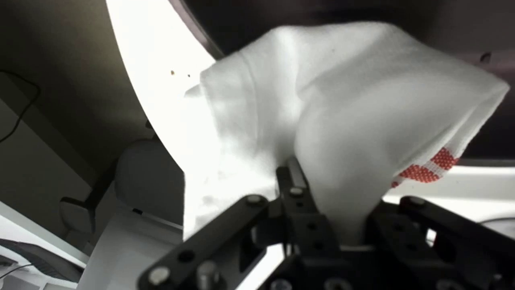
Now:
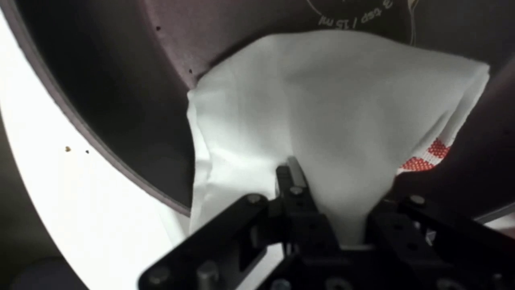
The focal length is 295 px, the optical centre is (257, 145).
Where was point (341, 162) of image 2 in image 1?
[445, 127]
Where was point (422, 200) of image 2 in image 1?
on the gripper
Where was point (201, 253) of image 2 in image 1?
on the gripper
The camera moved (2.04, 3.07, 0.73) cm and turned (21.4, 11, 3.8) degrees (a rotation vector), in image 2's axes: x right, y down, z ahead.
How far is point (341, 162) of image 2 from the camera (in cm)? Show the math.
Same point in image 1: (445, 127)
Lens distortion: small
Corrected for the turn = (445, 127) rotated by (-21.4, -11, -3.8) degrees = (380, 227)
Shift in y = 227 − 162 = 65 px
Pixels from centre = 227 − 145 = 82 px
Depth = (focal length × move down − pixels from centre × move ahead) ÷ shift = (295 × 3.07 − 82 × 0.73) ÷ 65 = (905.65 − 59.86) ÷ 65 = 845.79 ÷ 65 = 13.0 cm
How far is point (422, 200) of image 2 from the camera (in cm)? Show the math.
Same point in image 1: it moves with the camera, so can't triangulate
Depth by eye ≈ 12.0 cm
